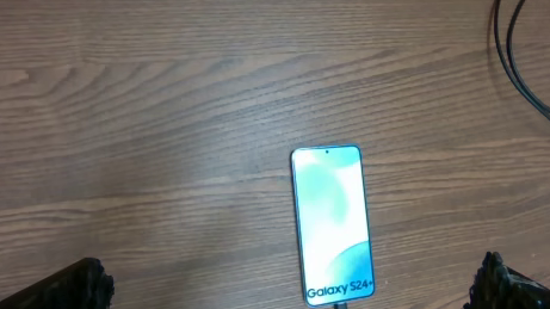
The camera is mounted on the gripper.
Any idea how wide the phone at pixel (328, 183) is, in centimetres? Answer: 7.6 centimetres
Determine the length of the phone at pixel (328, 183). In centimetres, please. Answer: 15.5 centimetres
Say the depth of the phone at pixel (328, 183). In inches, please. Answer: 15.7 inches
